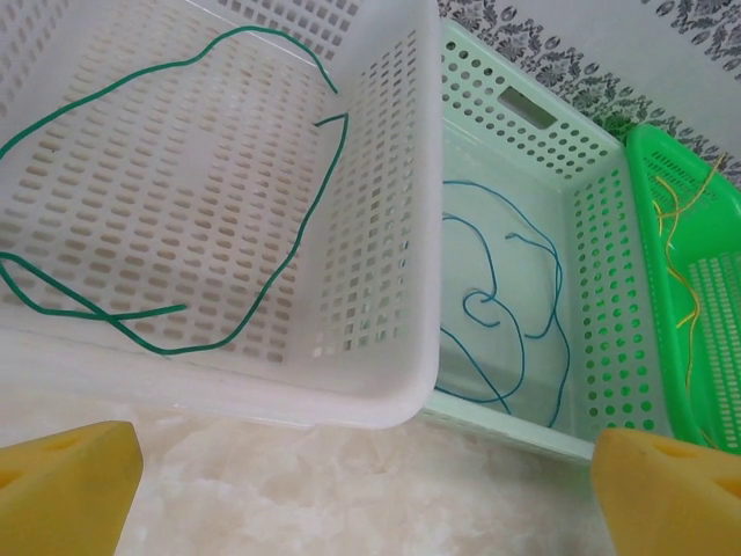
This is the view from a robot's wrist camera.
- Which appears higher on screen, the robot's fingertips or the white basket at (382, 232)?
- the white basket at (382, 232)
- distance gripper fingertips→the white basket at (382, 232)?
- around 20.1 cm
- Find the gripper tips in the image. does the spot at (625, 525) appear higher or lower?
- lower
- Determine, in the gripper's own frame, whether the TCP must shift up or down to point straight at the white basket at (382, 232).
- down
